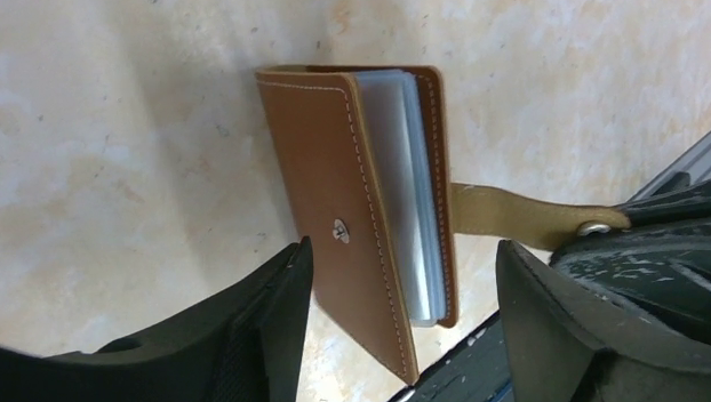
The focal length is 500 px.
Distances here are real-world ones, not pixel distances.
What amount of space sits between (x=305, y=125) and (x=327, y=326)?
0.387ft

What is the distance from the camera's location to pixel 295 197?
0.666 feet

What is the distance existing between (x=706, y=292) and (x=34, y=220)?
21.7cm

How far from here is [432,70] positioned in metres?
0.15

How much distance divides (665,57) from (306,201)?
38.0 centimetres

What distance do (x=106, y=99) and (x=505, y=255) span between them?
0.443 feet

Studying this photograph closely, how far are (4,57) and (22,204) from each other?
0.144 feet

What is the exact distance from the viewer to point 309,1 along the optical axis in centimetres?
20.0

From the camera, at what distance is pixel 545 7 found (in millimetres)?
290

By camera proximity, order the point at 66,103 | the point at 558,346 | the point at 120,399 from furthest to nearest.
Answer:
the point at 66,103, the point at 558,346, the point at 120,399

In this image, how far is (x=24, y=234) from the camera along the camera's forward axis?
0.16 meters

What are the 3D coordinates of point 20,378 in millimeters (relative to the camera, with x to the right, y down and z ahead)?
(-27, 14, 43)

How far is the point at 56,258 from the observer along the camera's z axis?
170 millimetres

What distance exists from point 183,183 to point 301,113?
5.6cm

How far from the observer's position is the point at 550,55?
303 mm

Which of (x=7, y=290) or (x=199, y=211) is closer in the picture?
(x=7, y=290)

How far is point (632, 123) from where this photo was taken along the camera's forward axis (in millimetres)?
393

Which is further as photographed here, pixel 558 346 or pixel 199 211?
pixel 199 211

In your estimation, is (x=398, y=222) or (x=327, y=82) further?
(x=398, y=222)

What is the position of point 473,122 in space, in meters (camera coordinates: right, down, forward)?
(0.068, -0.044, 0.275)

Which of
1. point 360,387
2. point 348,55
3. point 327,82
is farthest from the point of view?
point 360,387

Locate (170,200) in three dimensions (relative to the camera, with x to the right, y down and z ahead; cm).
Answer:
(-6.7, 0.0, 18.7)

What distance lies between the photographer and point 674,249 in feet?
0.46
